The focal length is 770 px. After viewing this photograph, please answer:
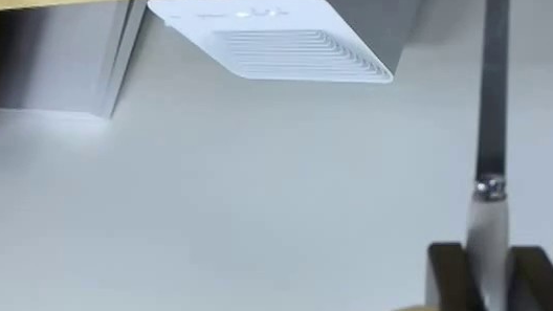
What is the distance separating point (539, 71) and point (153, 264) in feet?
2.492

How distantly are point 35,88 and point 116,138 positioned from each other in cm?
26.0

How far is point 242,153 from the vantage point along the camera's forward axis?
1379mm

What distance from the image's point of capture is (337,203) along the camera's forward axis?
1.190 metres

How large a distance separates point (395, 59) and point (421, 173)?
17.4cm

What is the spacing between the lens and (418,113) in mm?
1163

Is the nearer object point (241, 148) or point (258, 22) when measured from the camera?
point (258, 22)

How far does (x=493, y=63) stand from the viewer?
15.4cm

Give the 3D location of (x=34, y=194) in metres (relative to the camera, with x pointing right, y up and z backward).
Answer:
(-0.530, -0.088, -1.756)

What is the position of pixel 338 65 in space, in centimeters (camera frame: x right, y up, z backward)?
(9.6, 13.6, -117.1)

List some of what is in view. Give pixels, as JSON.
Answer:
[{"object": "spoon shaft", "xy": [495, 38]}]

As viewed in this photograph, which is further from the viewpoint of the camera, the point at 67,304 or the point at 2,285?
the point at 2,285

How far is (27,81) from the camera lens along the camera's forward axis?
5.888 feet

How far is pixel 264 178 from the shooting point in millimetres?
1319

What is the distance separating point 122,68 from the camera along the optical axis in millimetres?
1684

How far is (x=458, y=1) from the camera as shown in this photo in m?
1.204

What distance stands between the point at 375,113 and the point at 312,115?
12.9cm

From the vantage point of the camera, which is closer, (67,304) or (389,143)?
(389,143)
